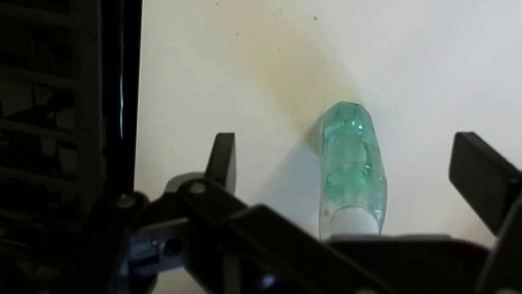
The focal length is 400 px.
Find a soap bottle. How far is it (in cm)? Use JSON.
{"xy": [353, 162], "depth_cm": 26.6}
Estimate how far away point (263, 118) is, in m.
0.349
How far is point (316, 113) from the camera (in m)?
0.341
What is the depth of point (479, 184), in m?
0.138
